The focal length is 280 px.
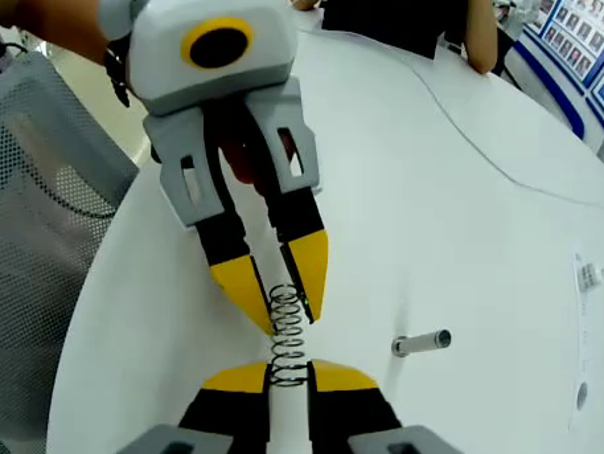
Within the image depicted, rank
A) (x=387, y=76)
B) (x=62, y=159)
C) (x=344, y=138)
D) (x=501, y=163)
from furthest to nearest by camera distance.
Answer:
(x=387, y=76)
(x=501, y=163)
(x=344, y=138)
(x=62, y=159)

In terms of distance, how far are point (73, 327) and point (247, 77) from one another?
0.222 metres

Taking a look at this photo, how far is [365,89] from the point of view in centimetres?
33.3

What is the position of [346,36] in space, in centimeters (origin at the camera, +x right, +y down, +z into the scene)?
(8.5, -34.5, 41.7)

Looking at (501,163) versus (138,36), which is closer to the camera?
(138,36)

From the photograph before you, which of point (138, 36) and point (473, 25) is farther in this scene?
point (473, 25)

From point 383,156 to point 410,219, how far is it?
74 millimetres

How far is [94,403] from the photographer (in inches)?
5.25

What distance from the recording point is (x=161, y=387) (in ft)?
0.501

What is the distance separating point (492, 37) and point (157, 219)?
686 millimetres

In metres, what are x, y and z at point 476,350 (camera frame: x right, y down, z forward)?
(0.156, 0.107, 0.195)

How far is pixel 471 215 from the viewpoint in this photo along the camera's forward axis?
0.260 m

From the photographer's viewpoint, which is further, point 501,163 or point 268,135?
point 501,163

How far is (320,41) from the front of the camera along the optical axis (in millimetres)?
389

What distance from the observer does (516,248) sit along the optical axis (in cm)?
25.2

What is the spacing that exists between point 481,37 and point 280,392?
2.276 ft

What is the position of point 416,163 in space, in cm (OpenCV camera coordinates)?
(12.5, -6.9, 28.1)

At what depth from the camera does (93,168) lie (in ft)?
0.634

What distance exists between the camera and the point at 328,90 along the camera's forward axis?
1.046 ft

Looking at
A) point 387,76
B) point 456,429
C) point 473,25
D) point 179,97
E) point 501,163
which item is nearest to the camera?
point 179,97

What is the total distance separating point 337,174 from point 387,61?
284mm

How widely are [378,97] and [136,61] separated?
324 mm

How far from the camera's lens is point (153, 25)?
0.061 meters
